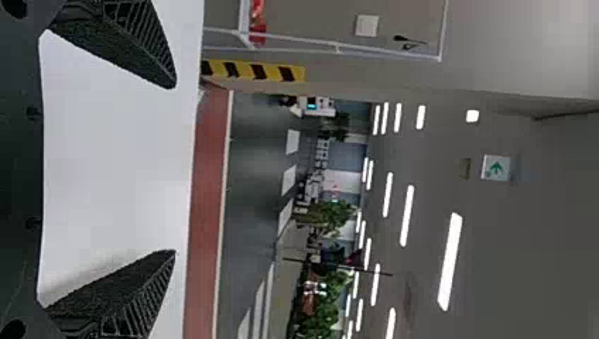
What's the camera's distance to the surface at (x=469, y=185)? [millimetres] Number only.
3644
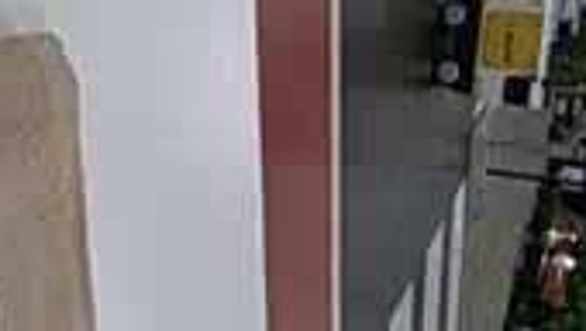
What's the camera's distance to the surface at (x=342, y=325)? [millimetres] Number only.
3830
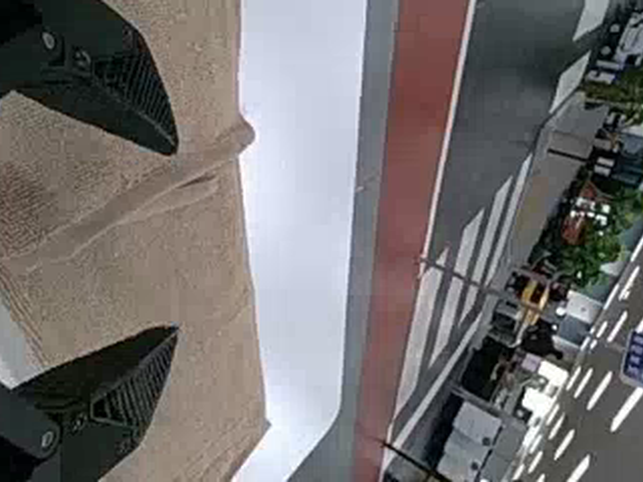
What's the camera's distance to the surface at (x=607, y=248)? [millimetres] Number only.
9609
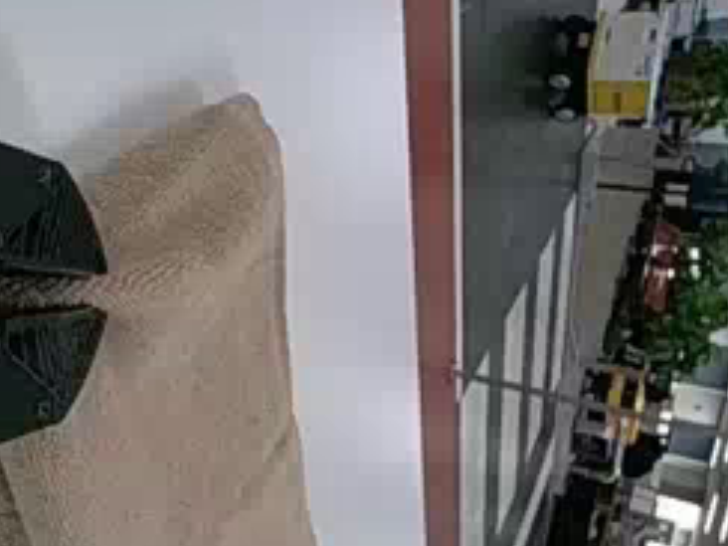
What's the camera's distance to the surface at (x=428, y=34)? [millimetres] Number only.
2678
